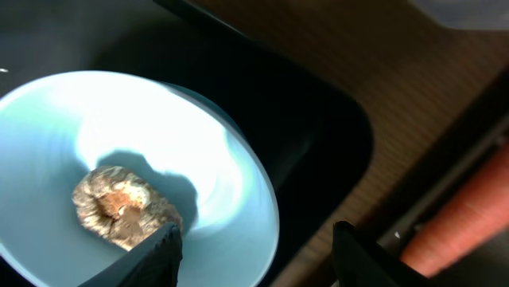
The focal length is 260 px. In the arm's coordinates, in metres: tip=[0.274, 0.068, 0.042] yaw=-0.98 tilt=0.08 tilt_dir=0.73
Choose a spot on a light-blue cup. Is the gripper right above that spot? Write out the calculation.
Light-blue cup: pixel (87, 119)
Where the gripper would land: (255, 186)
Gap right in the picture ~ -0.083 m
Gap up in the picture ~ 0.031 m
Picture right, in the arm's axes = (cos(yaw), sin(yaw)) = (cos(-0.98), sin(-0.98)) = (0.557, -0.830)
Picture up, in the arm's axes = (-sin(yaw), cos(yaw)) = (0.830, 0.557)
Move = gap right * picture right + gap up * picture up = -0.083 * (0.557, -0.830) + 0.031 * (0.830, 0.557) = (-0.021, 0.086) m
Target = tip + move = (0.274, 0.068) + (-0.021, 0.086) = (0.253, 0.154) m
Length of the move = sqrt((-0.021)**2 + 0.086**2) = 0.089 m
Lined up (within 0.02 m)? 0.089 >= 0.02, so no
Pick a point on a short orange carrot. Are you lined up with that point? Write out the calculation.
Short orange carrot: pixel (471, 218)
Where the gripper would land: (255, 186)
Gap right in the picture ~ 0.110 m
Gap up in the picture ~ -0.016 m
Picture right, in the arm's axes = (cos(yaw), sin(yaw)) = (cos(-0.98), sin(-0.98)) = (0.557, -0.830)
Picture up, in the arm's axes = (-sin(yaw), cos(yaw)) = (0.830, 0.557)
Move = gap right * picture right + gap up * picture up = 0.110 * (0.557, -0.830) + (-0.016) * (0.830, 0.557) = (0.048, -0.100) m
Target = tip + move = (0.274, 0.068) + (0.048, -0.100) = (0.322, -0.032) m
Length of the move = sqrt(0.048**2 + (-0.100)**2) = 0.111 m
Lined up (within 0.02 m)? 0.111 >= 0.02, so no
